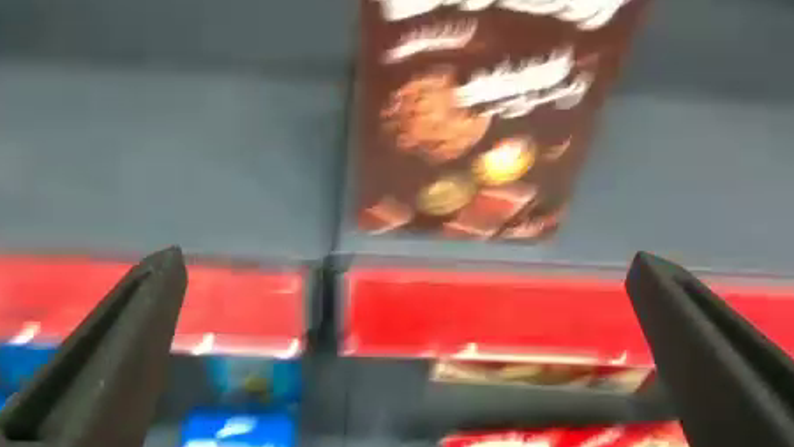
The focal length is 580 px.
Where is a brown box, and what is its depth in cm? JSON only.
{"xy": [491, 41], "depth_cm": 18.9}
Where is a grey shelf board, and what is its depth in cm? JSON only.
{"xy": [757, 172], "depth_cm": 29.8}
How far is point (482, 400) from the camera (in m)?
0.648
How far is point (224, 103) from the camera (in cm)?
33.7
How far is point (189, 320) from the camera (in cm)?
26.9
